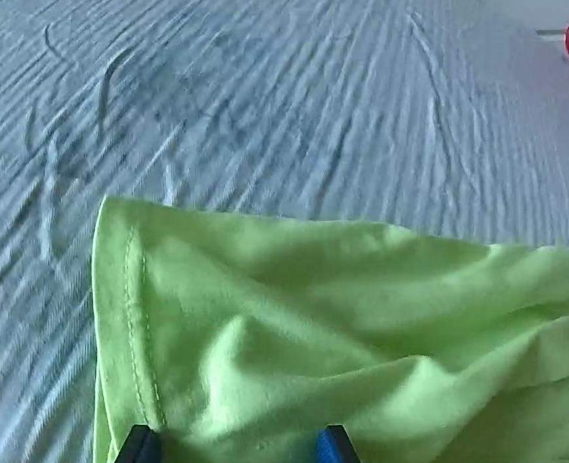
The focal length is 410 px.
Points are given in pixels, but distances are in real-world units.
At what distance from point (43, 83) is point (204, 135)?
96 millimetres

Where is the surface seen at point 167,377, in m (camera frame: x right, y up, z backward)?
(-0.035, -0.043, -0.111)

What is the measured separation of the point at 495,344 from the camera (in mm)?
145

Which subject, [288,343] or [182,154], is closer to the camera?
[288,343]

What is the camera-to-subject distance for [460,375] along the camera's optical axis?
0.411 ft

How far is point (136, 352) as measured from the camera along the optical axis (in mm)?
112

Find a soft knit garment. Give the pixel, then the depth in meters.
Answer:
[361,369], 0.121 meters

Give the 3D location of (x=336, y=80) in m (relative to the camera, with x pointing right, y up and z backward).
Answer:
(0.031, 0.088, -0.222)

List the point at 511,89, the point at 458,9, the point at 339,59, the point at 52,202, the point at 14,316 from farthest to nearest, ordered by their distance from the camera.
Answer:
1. the point at 458,9
2. the point at 511,89
3. the point at 339,59
4. the point at 52,202
5. the point at 14,316

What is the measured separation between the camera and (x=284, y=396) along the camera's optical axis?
10.8cm

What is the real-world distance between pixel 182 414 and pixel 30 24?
25.7 centimetres

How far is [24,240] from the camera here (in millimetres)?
135

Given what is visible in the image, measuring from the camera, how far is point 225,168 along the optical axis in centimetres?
17.1

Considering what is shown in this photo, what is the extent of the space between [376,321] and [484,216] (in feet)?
0.34

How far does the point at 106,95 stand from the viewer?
18.0 cm

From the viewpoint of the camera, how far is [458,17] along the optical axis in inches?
13.39

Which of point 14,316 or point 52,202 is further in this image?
point 52,202

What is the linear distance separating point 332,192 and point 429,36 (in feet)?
0.69
